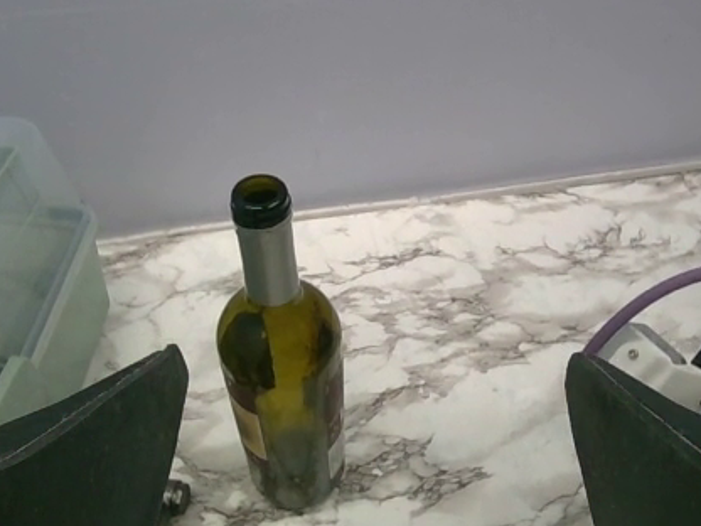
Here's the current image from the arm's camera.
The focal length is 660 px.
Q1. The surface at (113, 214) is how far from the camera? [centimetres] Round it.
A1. 71 cm.

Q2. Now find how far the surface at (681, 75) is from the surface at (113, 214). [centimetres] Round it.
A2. 64 cm.

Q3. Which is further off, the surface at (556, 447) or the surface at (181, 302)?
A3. The surface at (181, 302).

